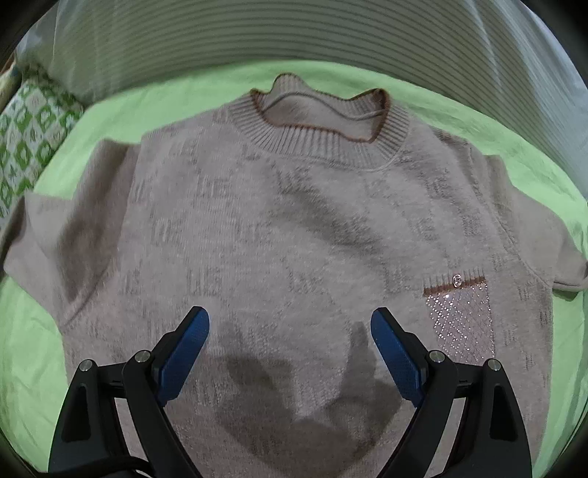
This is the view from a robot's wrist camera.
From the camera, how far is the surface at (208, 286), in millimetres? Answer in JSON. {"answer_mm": 128}
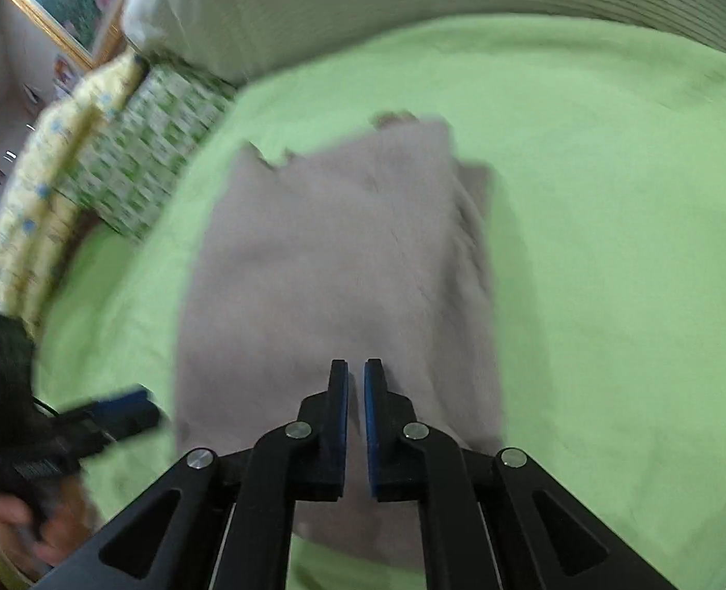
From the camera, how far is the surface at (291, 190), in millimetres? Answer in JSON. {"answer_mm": 206}
